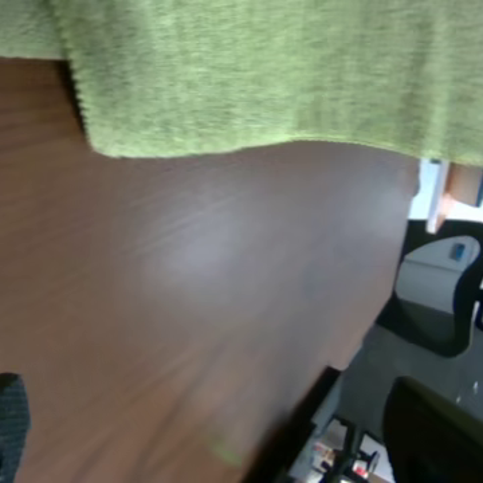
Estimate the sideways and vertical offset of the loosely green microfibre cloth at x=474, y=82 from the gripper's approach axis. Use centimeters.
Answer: Move the gripper 10.0 cm right and 5.5 cm up.
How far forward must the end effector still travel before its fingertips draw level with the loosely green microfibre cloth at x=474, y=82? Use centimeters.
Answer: Looks like 9.6 cm.
